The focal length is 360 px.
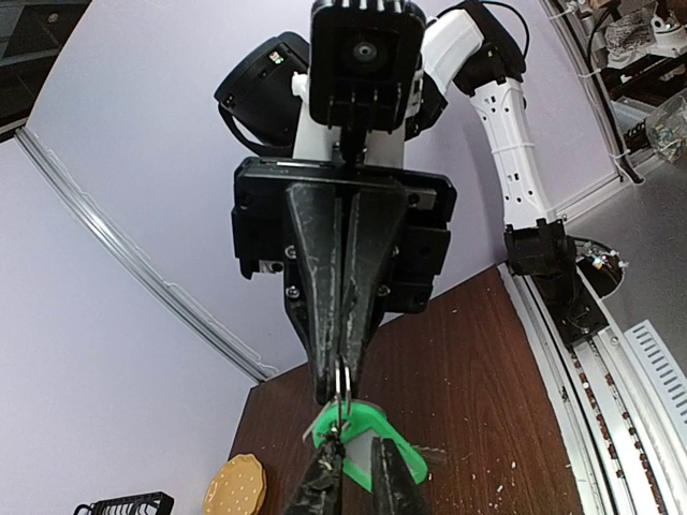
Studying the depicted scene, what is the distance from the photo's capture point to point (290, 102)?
19.4 cm

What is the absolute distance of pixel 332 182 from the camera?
0.446 feet

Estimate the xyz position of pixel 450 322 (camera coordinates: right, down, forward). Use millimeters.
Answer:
(173, 97, 628)

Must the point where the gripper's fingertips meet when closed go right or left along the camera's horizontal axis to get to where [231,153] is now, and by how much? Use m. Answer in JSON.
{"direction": "left", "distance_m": 0.234}

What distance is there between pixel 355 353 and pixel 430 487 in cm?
41.6

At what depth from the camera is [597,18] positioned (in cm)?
40.9

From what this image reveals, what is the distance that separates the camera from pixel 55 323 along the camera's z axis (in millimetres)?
554

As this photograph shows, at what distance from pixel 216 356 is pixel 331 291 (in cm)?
88.3

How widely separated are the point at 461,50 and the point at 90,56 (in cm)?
71.8

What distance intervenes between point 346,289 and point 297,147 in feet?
0.259

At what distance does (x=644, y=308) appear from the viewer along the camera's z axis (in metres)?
0.372

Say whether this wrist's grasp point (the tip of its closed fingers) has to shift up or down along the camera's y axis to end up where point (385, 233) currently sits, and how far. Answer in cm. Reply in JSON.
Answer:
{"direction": "up", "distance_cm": 6.4}

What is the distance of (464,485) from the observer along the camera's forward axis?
382mm

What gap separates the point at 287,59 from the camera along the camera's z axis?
18.9 cm

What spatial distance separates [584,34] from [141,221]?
0.970 m

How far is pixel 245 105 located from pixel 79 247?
0.757 m

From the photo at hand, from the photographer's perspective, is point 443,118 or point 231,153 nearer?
point 443,118

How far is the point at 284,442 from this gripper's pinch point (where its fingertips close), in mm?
661

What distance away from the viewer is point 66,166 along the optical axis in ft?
2.175

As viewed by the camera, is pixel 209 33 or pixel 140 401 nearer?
pixel 209 33

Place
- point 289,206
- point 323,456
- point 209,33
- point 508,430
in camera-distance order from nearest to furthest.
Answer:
point 323,456, point 289,206, point 508,430, point 209,33

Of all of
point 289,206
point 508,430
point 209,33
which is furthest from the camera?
point 209,33

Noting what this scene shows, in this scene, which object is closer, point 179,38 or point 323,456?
point 323,456

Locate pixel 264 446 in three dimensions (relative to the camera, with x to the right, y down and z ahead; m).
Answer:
(-0.191, 0.382, 0.692)

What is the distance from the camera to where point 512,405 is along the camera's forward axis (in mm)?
426

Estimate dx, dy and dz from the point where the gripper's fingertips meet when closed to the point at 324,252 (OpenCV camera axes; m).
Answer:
(-0.011, -0.057, 0.025)

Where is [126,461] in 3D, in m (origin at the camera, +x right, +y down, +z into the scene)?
(-0.445, 0.379, 0.539)
